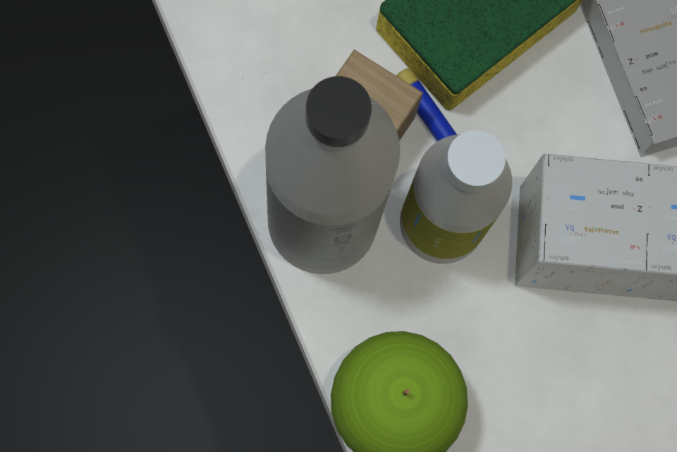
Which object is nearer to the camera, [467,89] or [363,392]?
[363,392]

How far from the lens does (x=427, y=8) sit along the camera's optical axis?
76.2cm

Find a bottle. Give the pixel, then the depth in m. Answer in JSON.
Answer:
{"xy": [328, 175], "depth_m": 0.591}

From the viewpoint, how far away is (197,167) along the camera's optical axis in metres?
1.653

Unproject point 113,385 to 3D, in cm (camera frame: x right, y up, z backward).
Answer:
(-28.9, -20.6, -157.9)

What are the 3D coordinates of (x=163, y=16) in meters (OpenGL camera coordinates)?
(-0.113, 0.135, -0.793)

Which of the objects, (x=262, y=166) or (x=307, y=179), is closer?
(x=307, y=179)

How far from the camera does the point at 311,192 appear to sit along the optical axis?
60.3 cm

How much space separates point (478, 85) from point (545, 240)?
0.133 meters

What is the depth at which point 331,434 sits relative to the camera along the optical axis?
5.174ft

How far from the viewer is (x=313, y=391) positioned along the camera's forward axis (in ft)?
5.214

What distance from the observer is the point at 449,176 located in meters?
0.641

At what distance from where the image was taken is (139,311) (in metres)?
1.603

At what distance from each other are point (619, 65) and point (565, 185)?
11.9 centimetres

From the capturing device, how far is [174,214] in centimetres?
163.6

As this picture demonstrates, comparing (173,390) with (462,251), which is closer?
(462,251)

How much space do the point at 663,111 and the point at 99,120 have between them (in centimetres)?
104.5

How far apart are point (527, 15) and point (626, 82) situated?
76 mm
